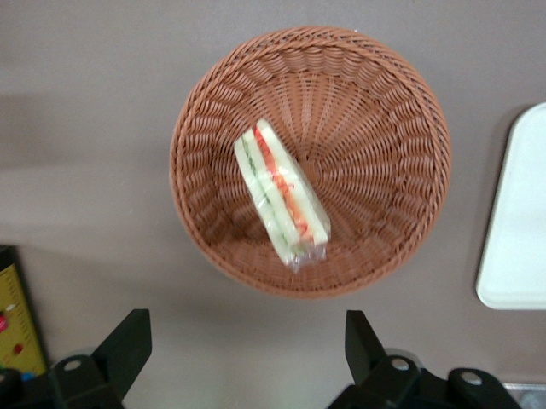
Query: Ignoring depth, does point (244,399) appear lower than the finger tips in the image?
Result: Yes.
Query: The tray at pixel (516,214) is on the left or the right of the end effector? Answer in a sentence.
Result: The tray lies to the gripper's right.
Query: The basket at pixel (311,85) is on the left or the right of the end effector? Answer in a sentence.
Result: The basket lies to the gripper's right.
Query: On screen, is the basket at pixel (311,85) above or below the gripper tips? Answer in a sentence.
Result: The basket at pixel (311,85) appears above the gripper tips in the picture.
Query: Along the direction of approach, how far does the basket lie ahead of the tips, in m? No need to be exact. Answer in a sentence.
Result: For the fingertips to be even with the basket, the arm must advance 0.22 m.
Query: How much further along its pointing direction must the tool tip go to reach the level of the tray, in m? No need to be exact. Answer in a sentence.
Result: The axial distance from the jaws to the tray is 0.24 m.
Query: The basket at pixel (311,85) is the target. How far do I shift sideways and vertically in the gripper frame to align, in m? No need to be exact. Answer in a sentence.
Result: The alignment correction needed for the basket at pixel (311,85) in the gripper's frame is 0.05 m right and 0.15 m up.
